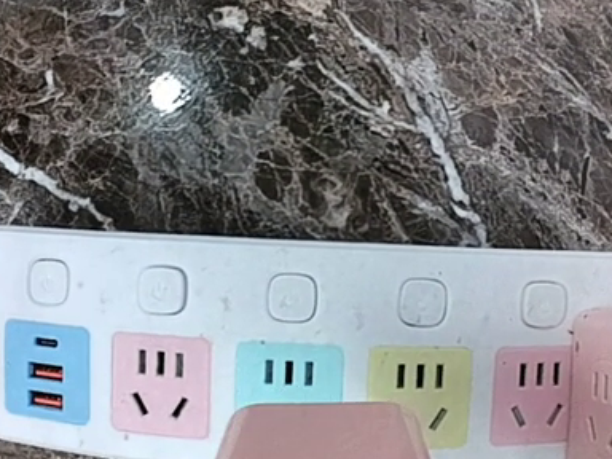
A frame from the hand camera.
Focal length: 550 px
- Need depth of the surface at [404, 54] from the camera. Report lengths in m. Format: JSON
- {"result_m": 0.21}
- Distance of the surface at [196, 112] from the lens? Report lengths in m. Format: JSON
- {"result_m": 0.21}
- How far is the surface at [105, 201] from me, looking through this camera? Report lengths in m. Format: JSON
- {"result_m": 0.21}
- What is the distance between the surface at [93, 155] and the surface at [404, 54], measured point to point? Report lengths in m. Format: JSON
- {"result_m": 0.13}
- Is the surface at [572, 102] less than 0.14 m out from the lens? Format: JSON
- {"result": false}
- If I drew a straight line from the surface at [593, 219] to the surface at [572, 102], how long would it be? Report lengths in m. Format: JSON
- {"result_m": 0.05}
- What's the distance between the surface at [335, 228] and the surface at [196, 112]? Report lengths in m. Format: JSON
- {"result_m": 0.07}
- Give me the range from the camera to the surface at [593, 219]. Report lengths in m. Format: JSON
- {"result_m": 0.20}
